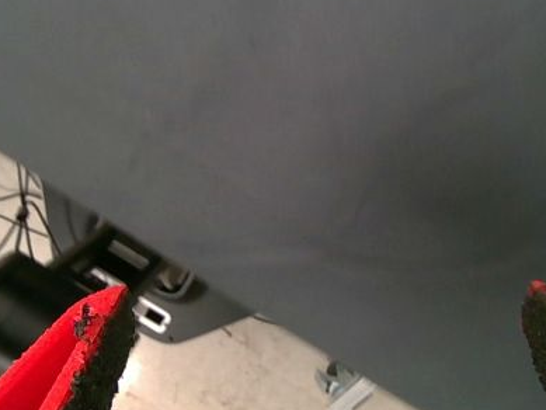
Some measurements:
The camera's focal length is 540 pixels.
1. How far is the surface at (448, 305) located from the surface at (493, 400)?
3.1 in
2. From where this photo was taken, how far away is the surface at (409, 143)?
10.9 in
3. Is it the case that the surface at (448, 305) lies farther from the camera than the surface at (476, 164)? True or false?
True
